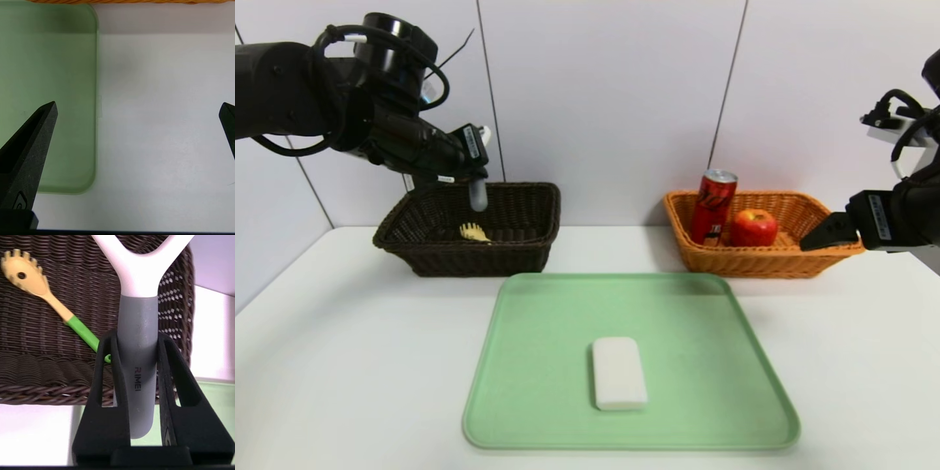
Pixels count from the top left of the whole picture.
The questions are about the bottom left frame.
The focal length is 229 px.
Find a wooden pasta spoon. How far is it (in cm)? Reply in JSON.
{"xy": [33, 288], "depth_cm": 27.4}
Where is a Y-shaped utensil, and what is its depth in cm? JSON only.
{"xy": [137, 321], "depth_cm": 13.8}
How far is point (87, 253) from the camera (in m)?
0.29
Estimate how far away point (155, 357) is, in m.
0.15
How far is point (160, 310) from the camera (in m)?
0.29
